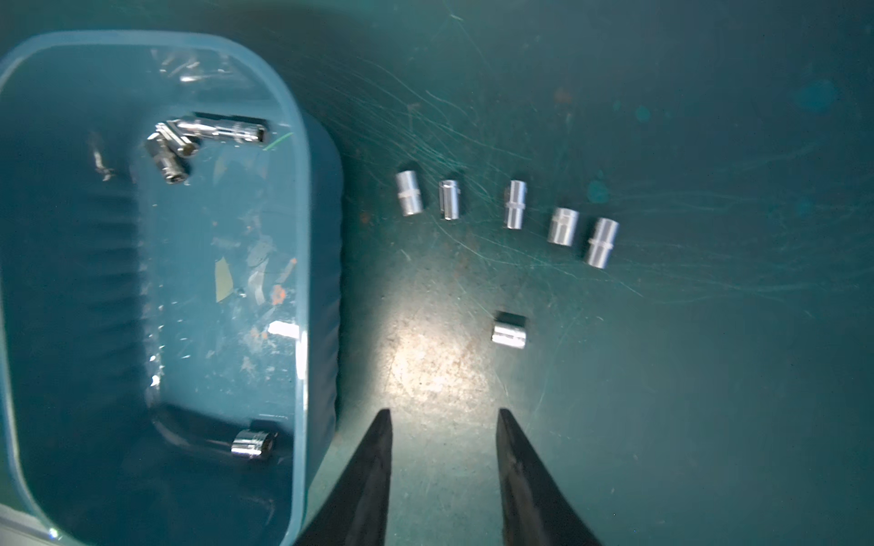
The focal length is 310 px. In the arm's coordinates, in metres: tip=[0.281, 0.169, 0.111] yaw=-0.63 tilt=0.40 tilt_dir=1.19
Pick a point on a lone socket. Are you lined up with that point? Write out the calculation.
Lone socket: pixel (252, 443)
Spot straight below the gripper: (453, 337)
Gap right in the picture: about -0.135 m
Gap up in the picture: about -0.071 m
Picture right, in the arm's axes = (cos(yaw), sin(yaw)) = (cos(-0.63), sin(-0.63)) = (0.808, -0.589)
Picture up, in the arm's axes = (-sin(yaw), cos(yaw)) = (0.589, 0.808)
Move = gap right * picture right + gap up * picture up = -0.135 * (0.808, -0.589) + (-0.071) * (0.589, 0.808) = (-0.151, 0.022) m
Target = tip + move = (0.281, 0.169) + (-0.151, 0.022) = (0.130, 0.191) m
Distance to move = sqrt((-0.151)^2 + 0.022^2) = 0.153 m
Lined up (within 0.02 m)? 0.153 >= 0.02, so no
